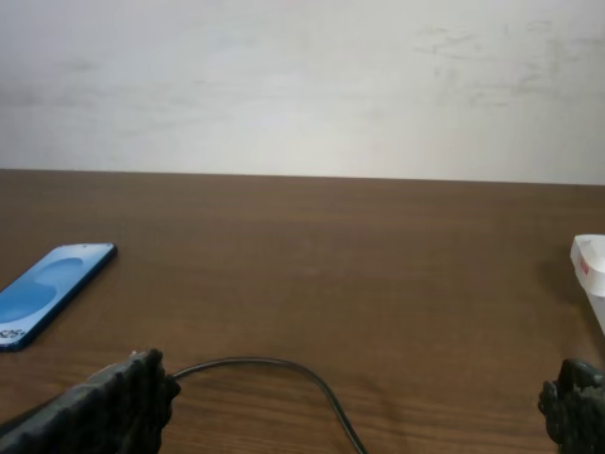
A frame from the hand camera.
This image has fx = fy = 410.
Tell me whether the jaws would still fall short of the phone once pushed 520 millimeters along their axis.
no
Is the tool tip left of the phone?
no
